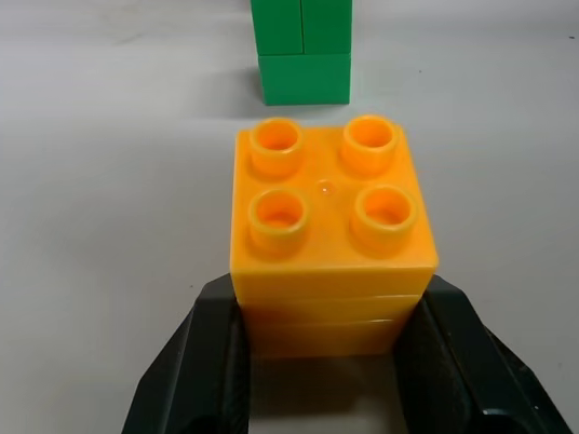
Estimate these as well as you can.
Side to side, the width of the green cube at pixel (x=293, y=80) is about 15 mm.
Based on the photo, the length of the green cube at pixel (x=293, y=80) is estimated at 29 mm.
